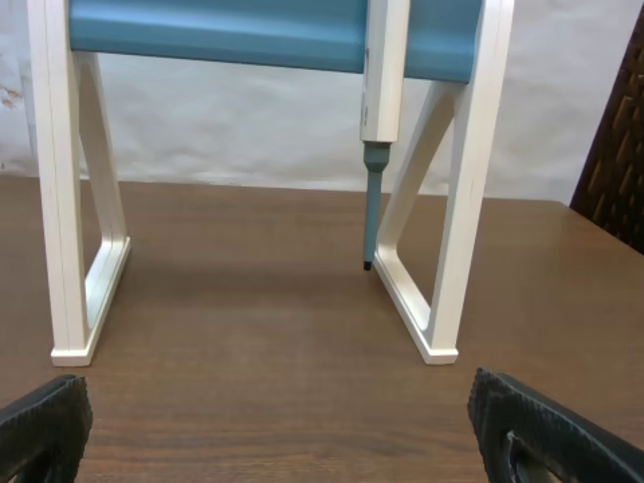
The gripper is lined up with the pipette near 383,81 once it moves 6cm right and 4cm up.
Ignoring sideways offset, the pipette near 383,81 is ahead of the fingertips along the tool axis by 21cm.
